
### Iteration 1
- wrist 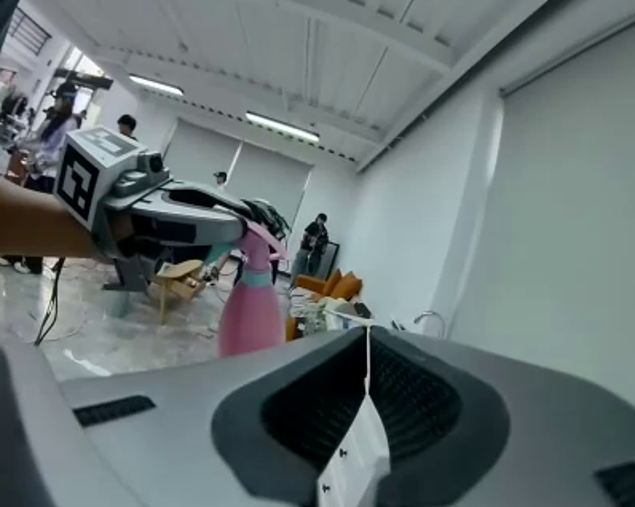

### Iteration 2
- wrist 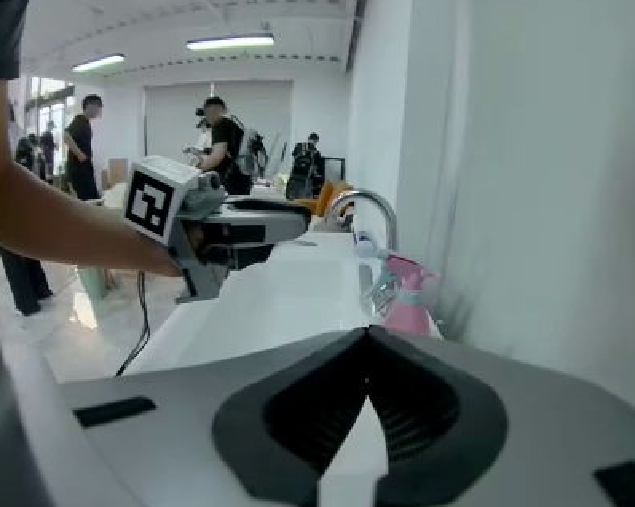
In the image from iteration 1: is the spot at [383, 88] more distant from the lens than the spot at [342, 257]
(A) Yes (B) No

(B) No

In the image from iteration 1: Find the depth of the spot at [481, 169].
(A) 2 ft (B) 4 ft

(B) 4 ft

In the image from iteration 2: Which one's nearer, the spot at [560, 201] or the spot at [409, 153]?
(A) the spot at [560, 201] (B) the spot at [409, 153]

(A) the spot at [560, 201]

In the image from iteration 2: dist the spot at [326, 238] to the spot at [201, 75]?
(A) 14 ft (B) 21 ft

(A) 14 ft

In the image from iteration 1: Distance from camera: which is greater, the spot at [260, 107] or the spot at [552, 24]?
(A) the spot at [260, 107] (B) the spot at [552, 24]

(A) the spot at [260, 107]

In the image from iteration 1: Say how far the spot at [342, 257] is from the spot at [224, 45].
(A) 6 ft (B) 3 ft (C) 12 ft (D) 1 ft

(C) 12 ft

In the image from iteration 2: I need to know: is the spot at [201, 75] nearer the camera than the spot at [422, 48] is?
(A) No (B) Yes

(A) No

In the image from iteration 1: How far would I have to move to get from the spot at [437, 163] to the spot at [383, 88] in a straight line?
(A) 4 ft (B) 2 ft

(A) 4 ft

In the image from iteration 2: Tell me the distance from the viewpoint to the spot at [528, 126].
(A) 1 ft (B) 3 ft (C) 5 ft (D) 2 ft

(A) 1 ft

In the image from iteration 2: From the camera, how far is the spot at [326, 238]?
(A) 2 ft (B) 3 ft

(B) 3 ft

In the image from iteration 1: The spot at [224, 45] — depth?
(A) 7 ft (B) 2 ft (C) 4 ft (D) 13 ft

(A) 7 ft

